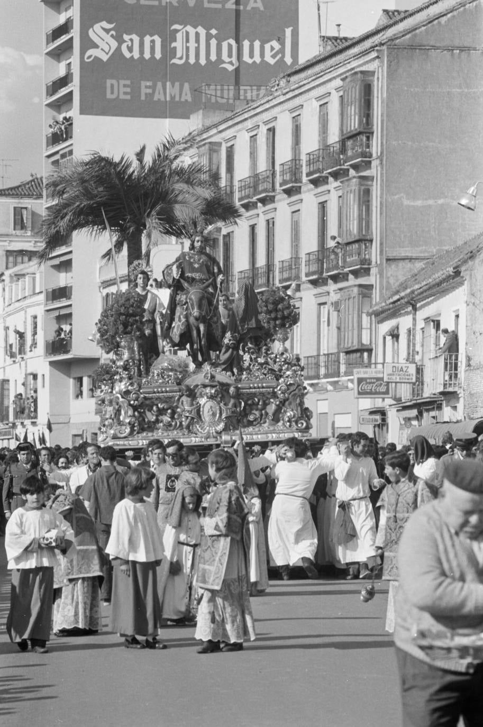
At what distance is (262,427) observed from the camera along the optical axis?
949 inches

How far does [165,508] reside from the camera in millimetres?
14430

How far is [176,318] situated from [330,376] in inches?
890

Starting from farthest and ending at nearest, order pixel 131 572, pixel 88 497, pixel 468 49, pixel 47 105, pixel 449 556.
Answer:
pixel 47 105 > pixel 468 49 > pixel 88 497 > pixel 131 572 > pixel 449 556

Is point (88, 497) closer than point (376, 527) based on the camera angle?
Yes

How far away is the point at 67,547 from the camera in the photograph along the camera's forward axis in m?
11.9

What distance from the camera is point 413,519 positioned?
5.60 metres

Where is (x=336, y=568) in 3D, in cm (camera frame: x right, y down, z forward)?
(113, 245, 1811)

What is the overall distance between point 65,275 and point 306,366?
22.3 m

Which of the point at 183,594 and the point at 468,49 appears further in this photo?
the point at 468,49

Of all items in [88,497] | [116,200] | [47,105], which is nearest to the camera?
[88,497]

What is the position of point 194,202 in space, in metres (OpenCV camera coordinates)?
(-1.10, -3.81, 35.81)

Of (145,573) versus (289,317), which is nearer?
(145,573)

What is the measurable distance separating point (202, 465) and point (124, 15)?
156 feet

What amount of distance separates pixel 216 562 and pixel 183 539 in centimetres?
191

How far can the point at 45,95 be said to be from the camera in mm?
69188

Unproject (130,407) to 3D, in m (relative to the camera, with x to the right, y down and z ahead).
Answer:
(-1.77, 0.71, 24.19)

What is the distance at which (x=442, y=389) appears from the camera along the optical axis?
37.6 metres

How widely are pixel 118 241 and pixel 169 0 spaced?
28.4 metres

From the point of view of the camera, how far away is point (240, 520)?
11500 mm

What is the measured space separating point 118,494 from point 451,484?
9.39 metres

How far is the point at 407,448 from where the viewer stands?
64.2 ft

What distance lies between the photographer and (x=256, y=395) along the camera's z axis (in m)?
24.3
